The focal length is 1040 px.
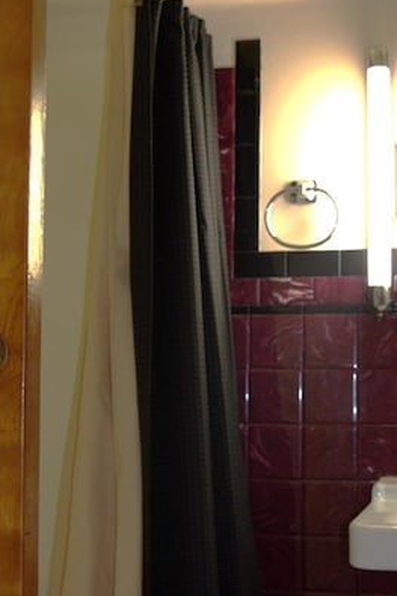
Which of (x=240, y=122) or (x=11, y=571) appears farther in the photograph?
(x=240, y=122)

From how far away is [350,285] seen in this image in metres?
2.30

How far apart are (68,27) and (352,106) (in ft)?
2.55

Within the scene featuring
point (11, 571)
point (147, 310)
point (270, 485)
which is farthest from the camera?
point (270, 485)

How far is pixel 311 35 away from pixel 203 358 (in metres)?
0.86

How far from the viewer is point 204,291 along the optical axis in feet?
6.71

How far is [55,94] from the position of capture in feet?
8.70

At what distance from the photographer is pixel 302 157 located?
7.77ft

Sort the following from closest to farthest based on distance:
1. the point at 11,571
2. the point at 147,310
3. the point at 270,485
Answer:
the point at 11,571, the point at 147,310, the point at 270,485

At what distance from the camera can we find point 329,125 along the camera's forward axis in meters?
2.36

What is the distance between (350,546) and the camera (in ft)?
5.96

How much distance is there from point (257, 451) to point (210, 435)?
0.31 m

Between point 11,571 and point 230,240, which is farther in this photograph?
point 230,240

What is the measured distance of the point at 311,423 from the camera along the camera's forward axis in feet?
7.52

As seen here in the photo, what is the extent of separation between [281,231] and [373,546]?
2.68 ft

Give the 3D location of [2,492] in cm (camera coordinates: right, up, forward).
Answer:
(-18, -18, 95)

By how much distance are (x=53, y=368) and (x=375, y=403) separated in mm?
822

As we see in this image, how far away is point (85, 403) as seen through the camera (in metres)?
1.95

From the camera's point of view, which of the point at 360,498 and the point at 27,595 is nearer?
the point at 27,595

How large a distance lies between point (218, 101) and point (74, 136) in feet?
1.37

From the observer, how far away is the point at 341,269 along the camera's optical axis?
2.31 meters

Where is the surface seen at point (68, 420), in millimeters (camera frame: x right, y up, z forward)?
(-319, -302, 2584)

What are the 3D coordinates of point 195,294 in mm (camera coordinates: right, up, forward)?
(-5, 5, 1956)
